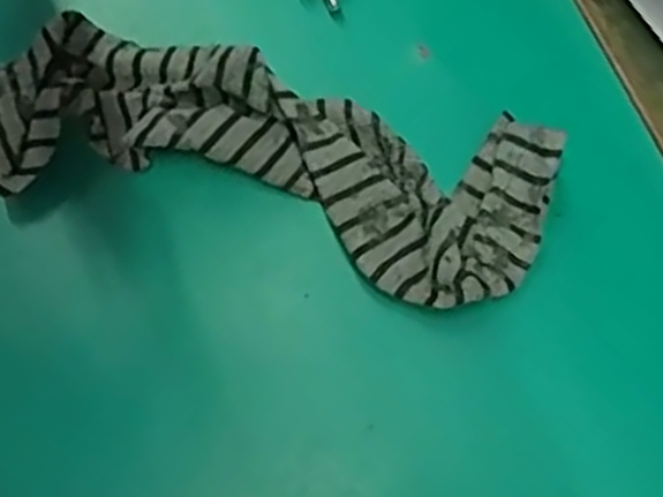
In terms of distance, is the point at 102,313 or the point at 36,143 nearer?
the point at 36,143

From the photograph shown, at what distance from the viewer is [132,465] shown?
380mm

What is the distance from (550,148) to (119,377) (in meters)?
0.211

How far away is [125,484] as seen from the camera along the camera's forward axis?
0.380m

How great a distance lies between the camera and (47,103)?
33.5 cm

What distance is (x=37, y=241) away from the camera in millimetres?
358

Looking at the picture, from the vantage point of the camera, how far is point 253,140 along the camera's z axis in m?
0.340

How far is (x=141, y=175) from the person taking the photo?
13.88 inches

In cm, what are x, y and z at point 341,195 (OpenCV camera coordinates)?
(0.4, -2.0, 32.2)

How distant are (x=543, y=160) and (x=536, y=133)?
0.013 metres

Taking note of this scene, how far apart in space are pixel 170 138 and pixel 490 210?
0.419 ft

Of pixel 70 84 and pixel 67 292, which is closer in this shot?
pixel 70 84

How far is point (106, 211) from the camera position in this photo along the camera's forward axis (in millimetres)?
357

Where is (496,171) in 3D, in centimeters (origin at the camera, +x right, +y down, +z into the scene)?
(6.5, -3.0, 33.3)

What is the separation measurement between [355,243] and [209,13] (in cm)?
14.0

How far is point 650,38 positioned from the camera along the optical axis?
36.2cm

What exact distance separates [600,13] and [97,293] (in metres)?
0.251

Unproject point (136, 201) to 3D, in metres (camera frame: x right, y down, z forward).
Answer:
(-0.082, -0.019, 0.357)

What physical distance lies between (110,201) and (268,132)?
73 millimetres

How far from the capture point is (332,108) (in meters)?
0.350
